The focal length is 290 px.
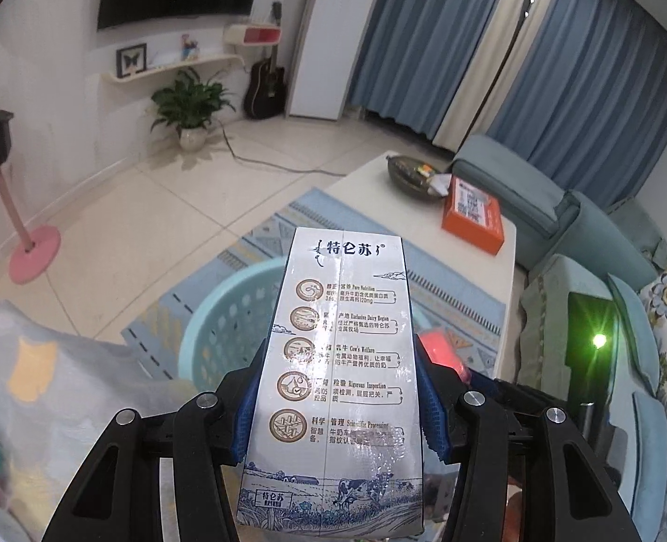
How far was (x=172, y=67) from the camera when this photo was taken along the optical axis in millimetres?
1144

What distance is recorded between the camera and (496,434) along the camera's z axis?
2.35 inches

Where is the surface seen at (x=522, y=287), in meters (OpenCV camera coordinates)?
(1.110, 0.095, 1.448)

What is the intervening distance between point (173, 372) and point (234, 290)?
276 mm

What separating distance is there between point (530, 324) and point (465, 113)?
5.966 ft

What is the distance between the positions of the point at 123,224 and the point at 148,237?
7.47 inches

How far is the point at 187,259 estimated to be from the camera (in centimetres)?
108.3

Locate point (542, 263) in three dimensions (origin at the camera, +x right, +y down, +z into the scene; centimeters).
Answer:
(119.0, -4.3, 134.8)

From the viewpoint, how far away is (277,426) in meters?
0.085

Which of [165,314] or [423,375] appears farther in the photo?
[165,314]

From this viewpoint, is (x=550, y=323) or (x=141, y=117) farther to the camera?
(x=141, y=117)

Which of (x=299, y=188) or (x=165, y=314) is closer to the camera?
(x=165, y=314)

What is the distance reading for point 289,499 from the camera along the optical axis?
0.228ft

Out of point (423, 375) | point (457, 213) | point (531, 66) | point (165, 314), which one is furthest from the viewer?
point (531, 66)

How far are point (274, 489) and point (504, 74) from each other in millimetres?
2667

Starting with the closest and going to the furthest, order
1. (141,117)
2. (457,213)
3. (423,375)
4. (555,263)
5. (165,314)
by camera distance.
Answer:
1. (423,375)
2. (165,314)
3. (457,213)
4. (555,263)
5. (141,117)

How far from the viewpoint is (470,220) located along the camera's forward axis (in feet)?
2.858

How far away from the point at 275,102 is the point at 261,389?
2531mm

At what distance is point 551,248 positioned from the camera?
132.5cm

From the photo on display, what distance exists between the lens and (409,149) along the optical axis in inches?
92.65

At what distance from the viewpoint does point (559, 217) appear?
1.285 metres

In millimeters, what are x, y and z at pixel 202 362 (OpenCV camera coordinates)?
(-131, 91, 259)

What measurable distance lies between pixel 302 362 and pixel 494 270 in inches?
36.28
